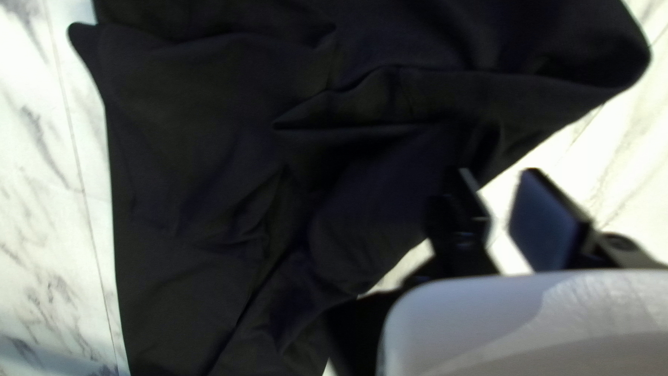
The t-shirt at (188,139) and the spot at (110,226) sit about 14.7 cm from each other.
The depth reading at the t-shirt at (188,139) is 22.9 cm.
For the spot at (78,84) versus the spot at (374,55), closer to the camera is the spot at (374,55).
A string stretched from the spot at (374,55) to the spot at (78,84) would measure 19.3 cm.
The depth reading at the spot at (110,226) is 31.8 cm.
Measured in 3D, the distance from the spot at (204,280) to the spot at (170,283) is 3.7 cm.
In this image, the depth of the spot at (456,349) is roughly 6.5 cm.
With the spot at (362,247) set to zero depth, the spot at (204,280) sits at 10.3 cm.
